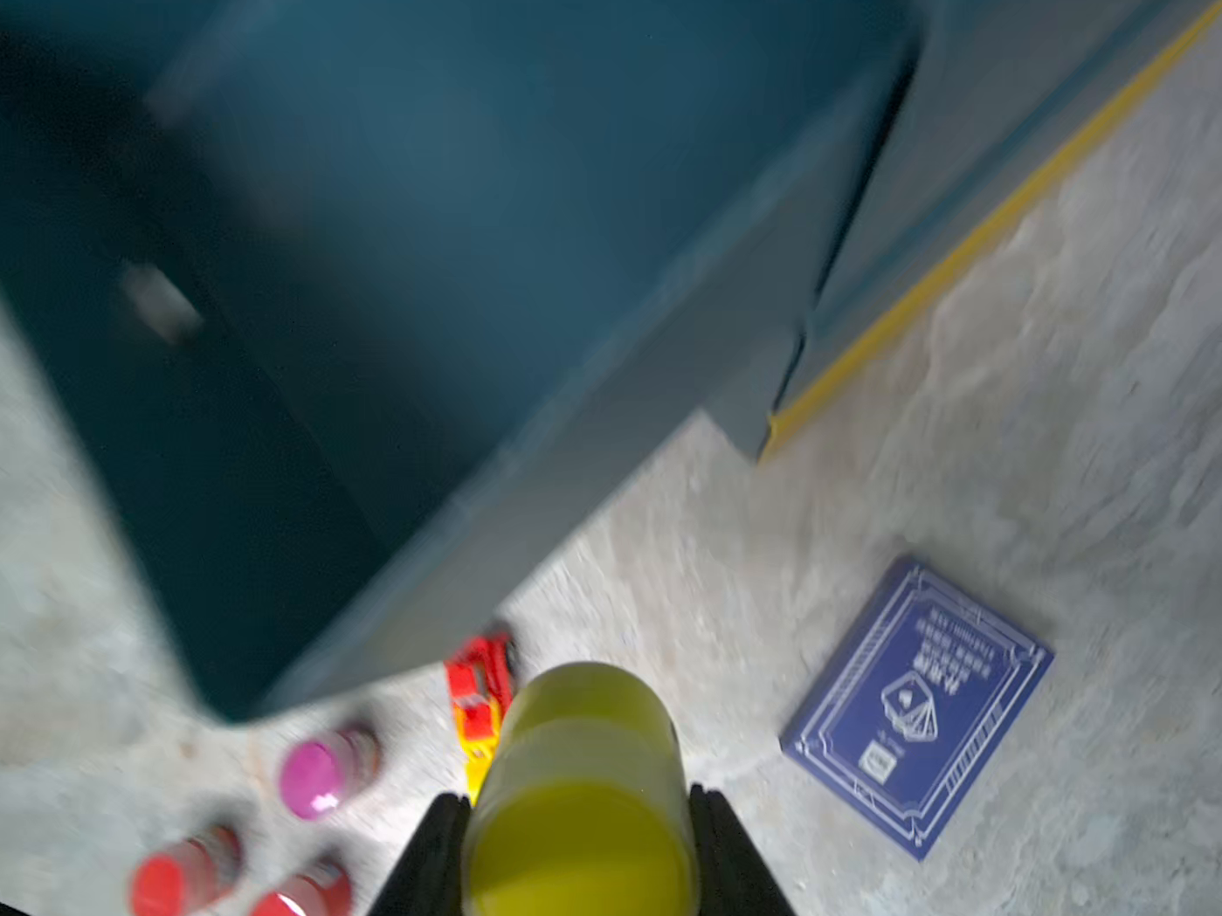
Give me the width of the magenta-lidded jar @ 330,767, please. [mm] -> The magenta-lidded jar @ 330,767: about 30 millimetres.
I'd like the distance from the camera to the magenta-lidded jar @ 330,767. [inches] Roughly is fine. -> Its depth is about 10 inches.
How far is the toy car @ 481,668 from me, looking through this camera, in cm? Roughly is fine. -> About 26 centimetres.
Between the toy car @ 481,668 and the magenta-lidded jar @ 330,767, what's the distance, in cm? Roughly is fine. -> The distance is about 8 centimetres.
